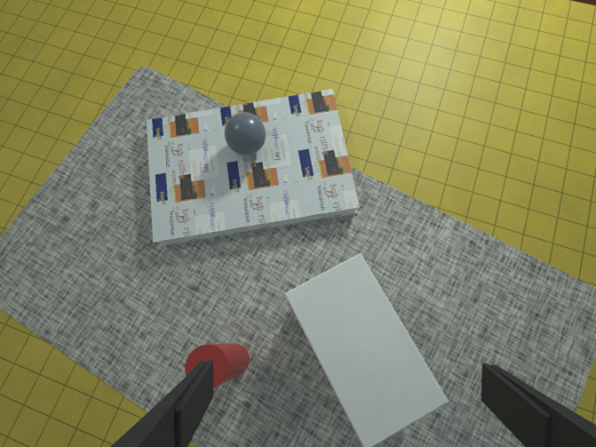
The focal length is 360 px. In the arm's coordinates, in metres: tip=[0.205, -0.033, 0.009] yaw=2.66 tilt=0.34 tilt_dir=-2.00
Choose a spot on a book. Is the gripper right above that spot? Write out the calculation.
Book: pixel (255, 183)
Going straight down, the gripper lands at: (331, 362)
Gap right in the image ≈ -0.069 m
Gap up in the image ≈ 0.162 m
Image right, in the arm's axes = (cos(yaw), sin(yaw)) = (cos(2.66), sin(2.66)) = (-0.886, 0.463)
Image up, in the arm's axes = (-sin(yaw), cos(yaw)) = (-0.463, -0.886)
Move = gap right * image right + gap up * image up = -0.069 * (-0.886, 0.463) + 0.162 * (-0.463, -0.886) = (-0.014, -0.175) m
Goal = tip + move = (0.205, -0.033) + (-0.014, -0.175) = (0.191, -0.208) m
Distance to move = sqrt((-0.014)^2 + (-0.175)^2) = 0.176 m
Lined up (within 0.02 m)? 0.176 >= 0.02, so no
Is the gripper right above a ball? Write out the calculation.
Ball: pixel (245, 133)
Going straight down, the gripper lands at: (331, 362)
Gap right in the image ≈ -0.074 m
Gap up in the image ≈ 0.194 m
Image right, in the arm's axes = (cos(yaw), sin(yaw)) = (cos(2.66), sin(2.66)) = (-0.886, 0.463)
Image up, in the arm's axes = (-sin(yaw), cos(yaw)) = (-0.463, -0.886)
Move = gap right * image right + gap up * image up = -0.074 * (-0.886, 0.463) + 0.194 * (-0.463, -0.886) = (-0.024, -0.206) m
Goal = tip + move = (0.205, -0.033) + (-0.024, -0.206) = (0.181, -0.239) m
Distance to move = sqrt((-0.024)^2 + (-0.206)^2) = 0.207 m
Lined up (within 0.02 m)? 0.207 >= 0.02, so no
